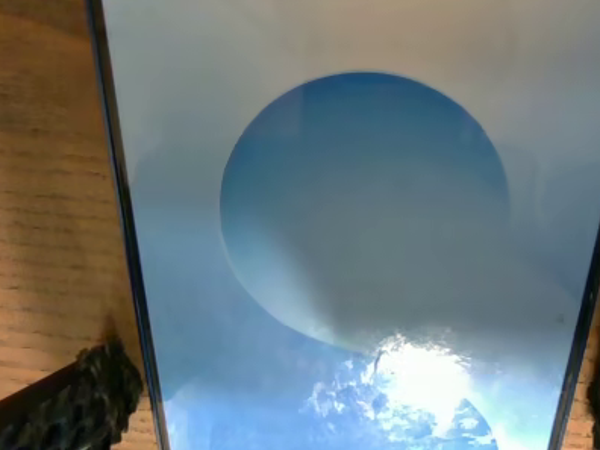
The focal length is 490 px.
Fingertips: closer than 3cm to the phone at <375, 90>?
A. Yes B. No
B. No
